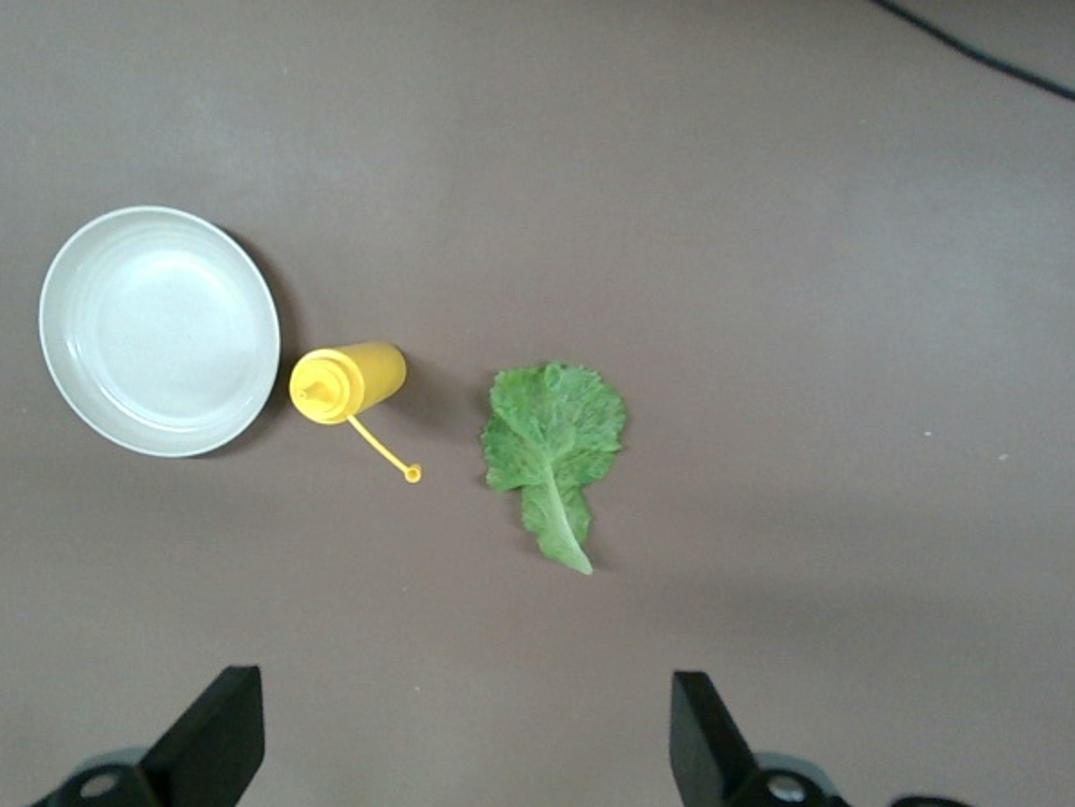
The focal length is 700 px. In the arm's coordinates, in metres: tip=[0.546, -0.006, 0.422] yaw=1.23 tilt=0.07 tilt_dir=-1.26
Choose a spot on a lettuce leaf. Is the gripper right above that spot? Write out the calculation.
Lettuce leaf: at (557, 422)
Spot straight below the gripper: (528, 429)
Offset right in the picture ~ 0.023 m
Offset up in the picture ~ 0.004 m
Picture right, in the arm's axes = (cos(yaw), sin(yaw)) = (cos(1.23), sin(1.23)) = (0.334, 0.942)
Picture up, in the arm's axes = (-sin(yaw), cos(yaw)) = (-0.942, 0.334)
Move = offset right * picture right + offset up * picture up = 0.023 * (0.334, 0.942) + 0.004 * (-0.942, 0.334) = (0.004, 0.023) m
Target = tip + move = (0.546, -0.006) + (0.004, 0.023) = (0.550, 0.017) m
Distance to move = sqrt(0.004**2 + 0.023**2) = 0.023 m
Lined up (within 0.02 m)? 0.023 >= 0.02, so no
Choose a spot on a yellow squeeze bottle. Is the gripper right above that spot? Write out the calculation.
Yellow squeeze bottle: at (341, 380)
Spot straight below the gripper: (528, 429)
Offset right in the picture ~ -0.113 m
Offset up in the picture ~ 0.050 m
Picture right, in the arm's axes = (cos(yaw), sin(yaw)) = (cos(1.23), sin(1.23)) = (0.334, 0.942)
Picture up, in the arm's axes = (-sin(yaw), cos(yaw)) = (-0.942, 0.334)
Move = offset right * picture right + offset up * picture up = -0.113 * (0.334, 0.942) + 0.050 * (-0.942, 0.334) = (-0.085, -0.090) m
Target = tip + move = (0.546, -0.006) + (-0.085, -0.090) = (0.461, -0.096) m
Distance to move = sqrt((-0.085)**2 + (-0.090)**2) = 0.124 m
Lined up (within 0.02 m)? 0.124 >= 0.02, so no
